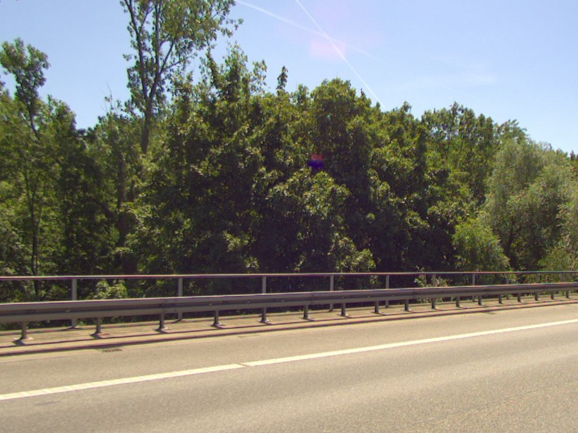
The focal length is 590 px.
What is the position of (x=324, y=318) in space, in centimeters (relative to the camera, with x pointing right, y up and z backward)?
(88, -238, -1426)

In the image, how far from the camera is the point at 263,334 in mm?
11945

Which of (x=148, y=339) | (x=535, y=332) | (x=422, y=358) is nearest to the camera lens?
(x=422, y=358)

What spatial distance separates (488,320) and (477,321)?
1.51ft

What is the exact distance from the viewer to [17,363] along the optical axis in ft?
28.3

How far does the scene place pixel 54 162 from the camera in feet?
121

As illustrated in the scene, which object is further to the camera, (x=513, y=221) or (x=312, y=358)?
(x=513, y=221)

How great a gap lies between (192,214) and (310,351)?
1129cm

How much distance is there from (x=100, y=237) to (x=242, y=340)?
32368mm

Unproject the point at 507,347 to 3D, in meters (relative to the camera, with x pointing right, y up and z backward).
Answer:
(3.83, -2.21, -10.23)

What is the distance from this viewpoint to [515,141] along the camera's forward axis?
44.3m

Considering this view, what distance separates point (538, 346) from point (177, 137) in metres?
14.4

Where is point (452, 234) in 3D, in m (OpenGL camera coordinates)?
(7.30, -0.80, -26.34)

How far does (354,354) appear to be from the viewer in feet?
31.2

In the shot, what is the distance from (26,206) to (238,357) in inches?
1399

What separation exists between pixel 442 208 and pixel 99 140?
2411 cm

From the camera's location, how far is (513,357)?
359 inches

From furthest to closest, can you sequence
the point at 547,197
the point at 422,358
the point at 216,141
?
the point at 547,197 → the point at 216,141 → the point at 422,358

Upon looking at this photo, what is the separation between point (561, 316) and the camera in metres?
16.5

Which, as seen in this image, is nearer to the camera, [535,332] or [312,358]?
[312,358]

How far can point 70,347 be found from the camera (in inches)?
390

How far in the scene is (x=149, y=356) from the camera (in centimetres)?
921

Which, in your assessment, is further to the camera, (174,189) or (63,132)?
(63,132)
